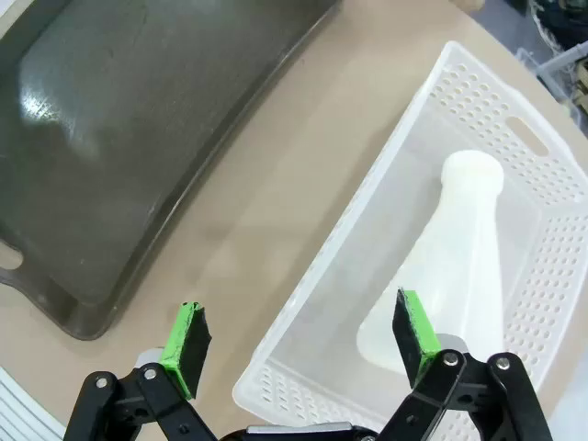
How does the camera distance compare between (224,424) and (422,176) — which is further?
(422,176)

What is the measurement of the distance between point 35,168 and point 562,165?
1.520 feet

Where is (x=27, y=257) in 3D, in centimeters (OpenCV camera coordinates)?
(-22.7, 2.4, 21.7)

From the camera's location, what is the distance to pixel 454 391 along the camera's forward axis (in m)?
0.076

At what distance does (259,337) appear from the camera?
0.243 metres

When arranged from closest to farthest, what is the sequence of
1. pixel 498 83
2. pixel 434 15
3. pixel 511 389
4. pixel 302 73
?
pixel 511 389, pixel 498 83, pixel 302 73, pixel 434 15

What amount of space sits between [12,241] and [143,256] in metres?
0.133

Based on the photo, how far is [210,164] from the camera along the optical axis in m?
0.248

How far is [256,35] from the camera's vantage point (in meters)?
0.256

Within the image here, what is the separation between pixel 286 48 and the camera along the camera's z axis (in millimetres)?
259

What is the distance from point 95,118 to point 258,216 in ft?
0.533

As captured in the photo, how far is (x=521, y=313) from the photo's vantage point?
0.253 metres

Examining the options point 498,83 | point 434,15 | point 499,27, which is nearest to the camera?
point 498,83

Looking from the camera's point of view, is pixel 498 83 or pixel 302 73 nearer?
pixel 498 83

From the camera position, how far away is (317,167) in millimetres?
258

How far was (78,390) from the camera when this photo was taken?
0.719 feet

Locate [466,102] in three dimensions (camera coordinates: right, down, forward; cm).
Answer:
(14.8, -10.9, 24.7)

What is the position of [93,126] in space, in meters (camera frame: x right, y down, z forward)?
(-0.167, -0.085, 0.232)

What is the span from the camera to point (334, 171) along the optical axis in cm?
26.0

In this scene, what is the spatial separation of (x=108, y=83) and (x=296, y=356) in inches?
10.79

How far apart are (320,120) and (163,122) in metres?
0.126

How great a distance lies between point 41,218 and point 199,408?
20.4 cm

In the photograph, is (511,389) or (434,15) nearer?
(511,389)
